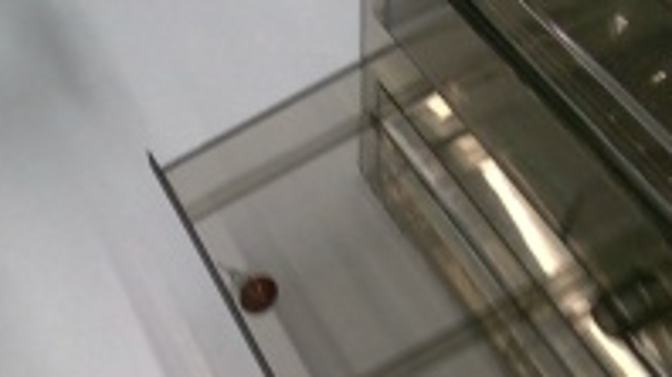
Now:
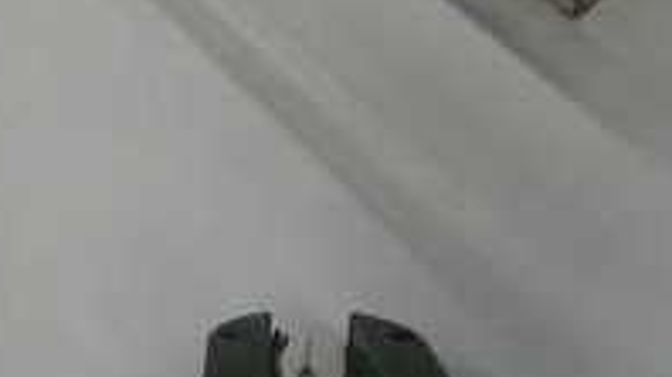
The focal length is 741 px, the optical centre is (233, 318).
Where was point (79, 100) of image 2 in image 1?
out of view
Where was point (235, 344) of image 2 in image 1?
out of view
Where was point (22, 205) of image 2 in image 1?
out of view
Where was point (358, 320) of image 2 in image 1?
out of view
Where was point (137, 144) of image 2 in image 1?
out of view
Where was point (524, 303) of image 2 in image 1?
out of view
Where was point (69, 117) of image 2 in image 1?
out of view
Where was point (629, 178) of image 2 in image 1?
out of view
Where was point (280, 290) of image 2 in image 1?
out of view
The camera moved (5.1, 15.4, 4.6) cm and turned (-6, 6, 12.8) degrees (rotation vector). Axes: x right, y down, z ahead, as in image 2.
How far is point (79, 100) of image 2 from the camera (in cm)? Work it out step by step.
Match in image 1: out of view, so can't triangulate
Estimated depth ≈ 14.7 cm
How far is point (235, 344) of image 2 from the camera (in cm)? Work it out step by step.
Match in image 1: out of view, so can't triangulate
Estimated depth ≈ 9.3 cm
